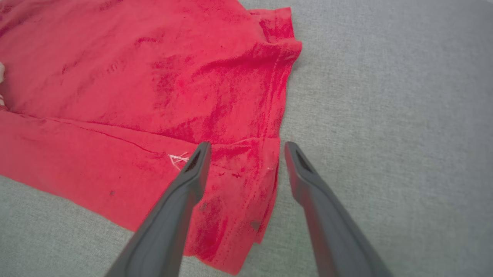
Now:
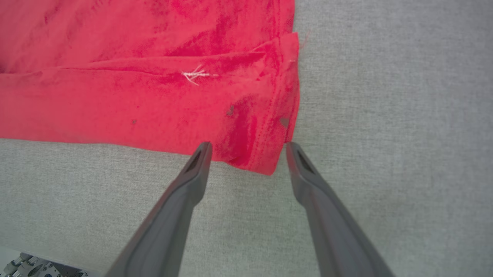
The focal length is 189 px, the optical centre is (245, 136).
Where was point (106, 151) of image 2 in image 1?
[80, 209]
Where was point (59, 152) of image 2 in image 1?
[36, 198]
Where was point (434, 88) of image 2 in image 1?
[411, 207]
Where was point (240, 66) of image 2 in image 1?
[224, 156]
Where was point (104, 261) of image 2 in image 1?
out of view
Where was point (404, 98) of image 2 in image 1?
[380, 213]
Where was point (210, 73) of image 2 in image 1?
hidden
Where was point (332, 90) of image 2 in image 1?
hidden
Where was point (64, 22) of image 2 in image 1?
[79, 76]
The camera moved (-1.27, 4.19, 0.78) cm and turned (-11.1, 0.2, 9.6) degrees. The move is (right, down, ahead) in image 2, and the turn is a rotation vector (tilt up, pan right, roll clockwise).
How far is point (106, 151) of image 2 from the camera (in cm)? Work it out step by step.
In image 1: (80, 209)
Lens distortion: too large to triangulate
Depth by eye ≈ 16.0 cm
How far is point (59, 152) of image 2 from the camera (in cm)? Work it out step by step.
In image 1: (36, 198)
Lens distortion: too large to triangulate
Depth by eye ≈ 16.6 cm
